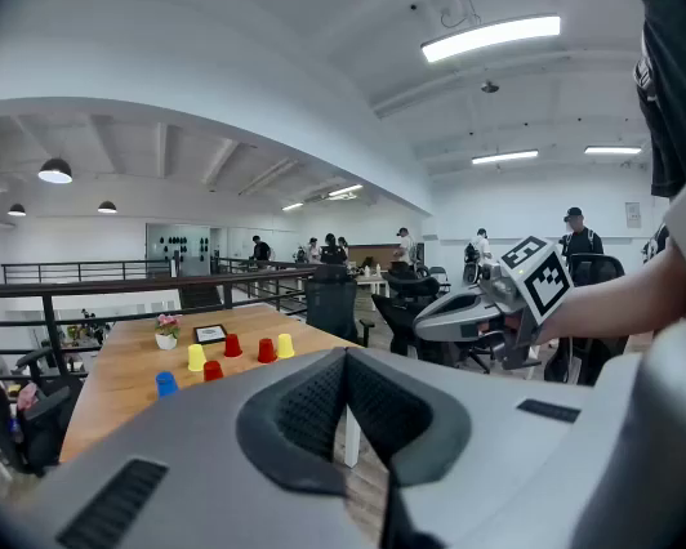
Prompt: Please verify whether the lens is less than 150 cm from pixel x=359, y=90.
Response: No.

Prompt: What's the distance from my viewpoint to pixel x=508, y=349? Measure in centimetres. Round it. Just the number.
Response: 20

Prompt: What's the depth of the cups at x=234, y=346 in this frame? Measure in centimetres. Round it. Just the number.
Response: 68

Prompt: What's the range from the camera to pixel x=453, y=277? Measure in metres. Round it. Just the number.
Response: 4.45

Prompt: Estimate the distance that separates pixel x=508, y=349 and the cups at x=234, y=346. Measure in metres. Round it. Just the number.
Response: 0.81

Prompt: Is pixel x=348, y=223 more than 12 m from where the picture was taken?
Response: No.

